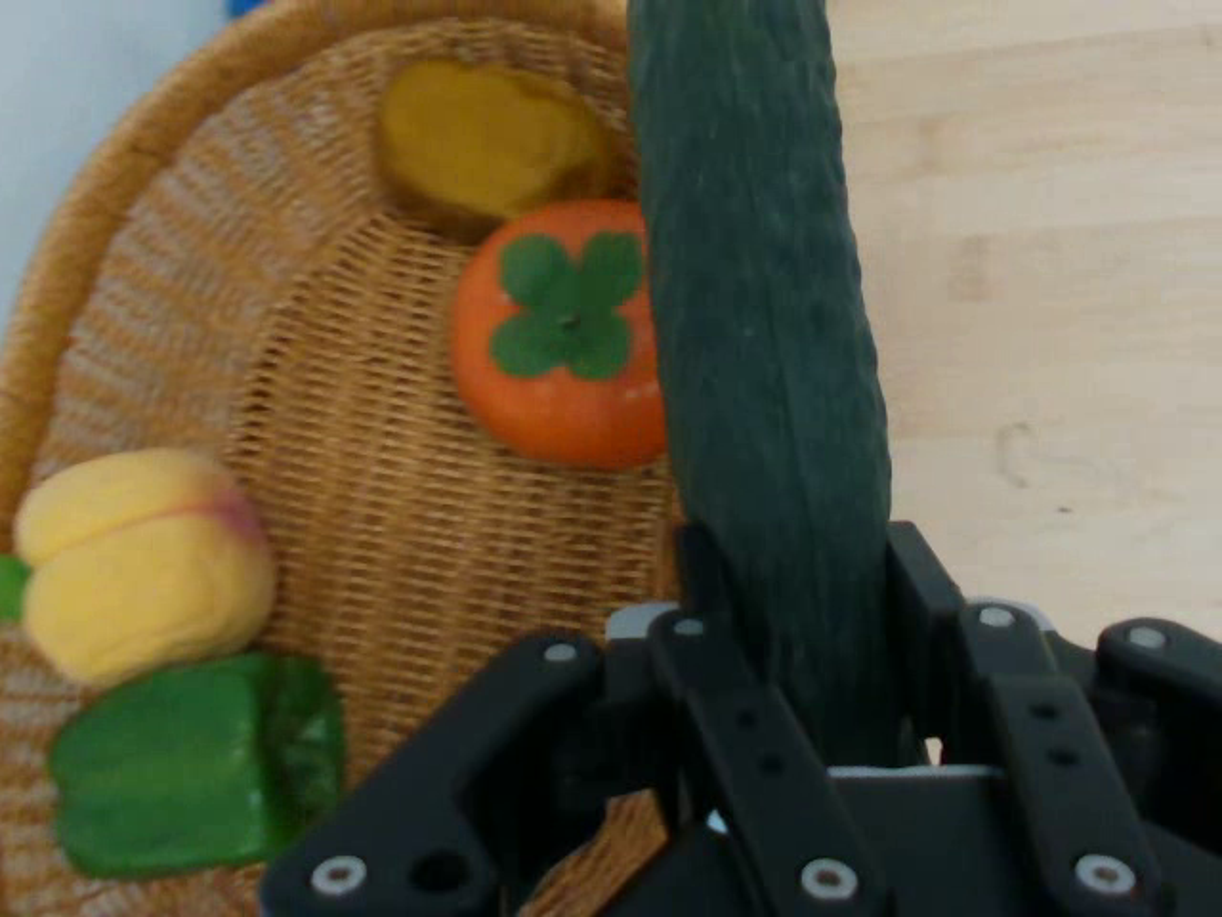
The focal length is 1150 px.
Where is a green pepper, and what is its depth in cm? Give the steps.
Location: (180, 767)
Edges: (183, 663), (210, 867)
Span in the image = √((210 - 183)² + (867 - 663)²) = 206 px
True span ≈ 6.0 cm
Distance from the camera = focal length · true span / span in the image = 1150 · 6.0 / 206 = 33.5 cm
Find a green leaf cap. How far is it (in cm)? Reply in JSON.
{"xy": [562, 344], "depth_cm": 34.5}
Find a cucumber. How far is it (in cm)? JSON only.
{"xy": [764, 384], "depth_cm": 17.8}
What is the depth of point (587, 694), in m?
0.142
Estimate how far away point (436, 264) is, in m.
0.437
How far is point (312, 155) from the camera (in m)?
0.435
